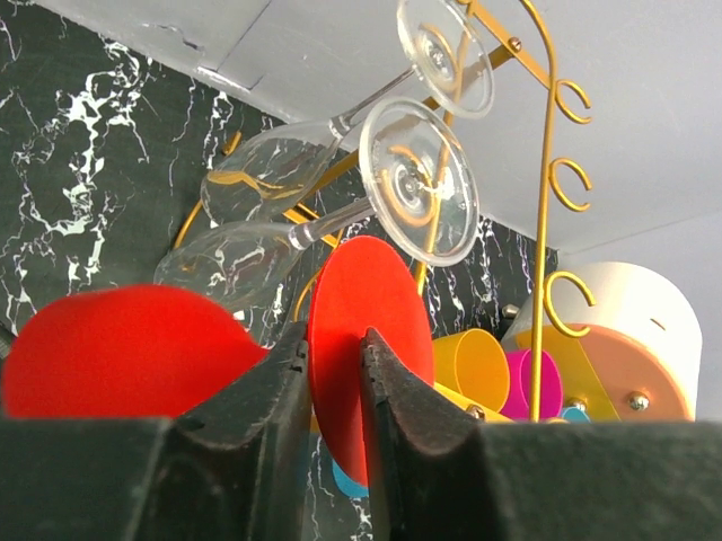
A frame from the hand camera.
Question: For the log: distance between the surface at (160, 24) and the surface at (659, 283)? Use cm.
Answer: 67.5 centimetres

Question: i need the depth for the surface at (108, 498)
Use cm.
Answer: 3.0 centimetres

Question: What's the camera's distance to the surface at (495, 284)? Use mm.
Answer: 828 millimetres

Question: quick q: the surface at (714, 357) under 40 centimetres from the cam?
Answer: nope

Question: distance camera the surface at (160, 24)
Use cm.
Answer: 48.3 centimetres

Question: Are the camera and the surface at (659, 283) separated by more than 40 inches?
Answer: nope

